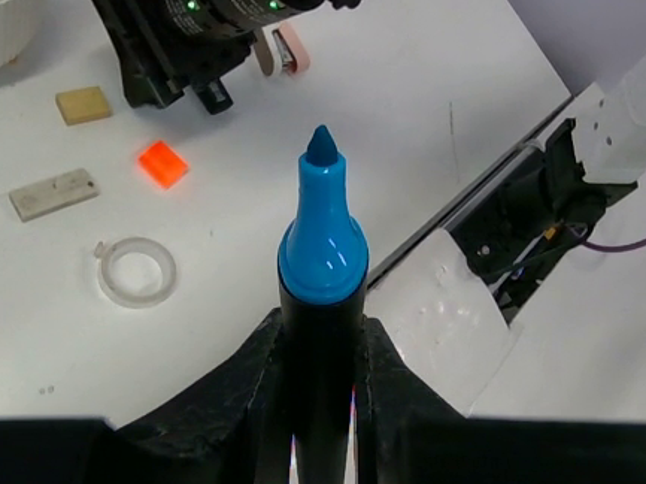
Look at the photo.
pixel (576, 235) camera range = 617mm
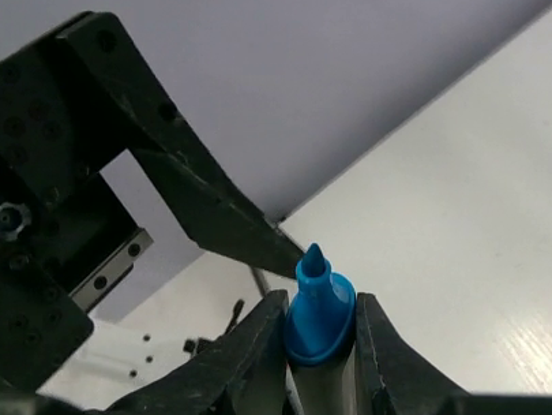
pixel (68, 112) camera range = 207mm
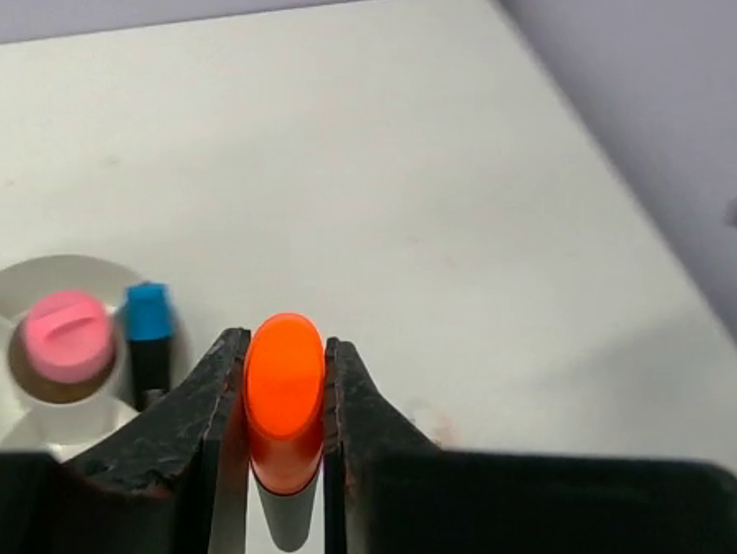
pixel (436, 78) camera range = 718mm
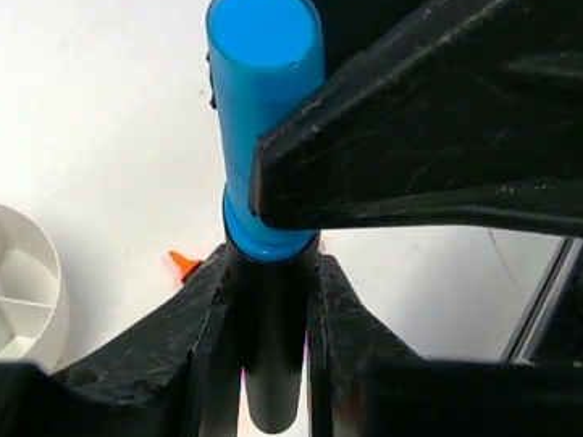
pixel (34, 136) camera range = 618mm
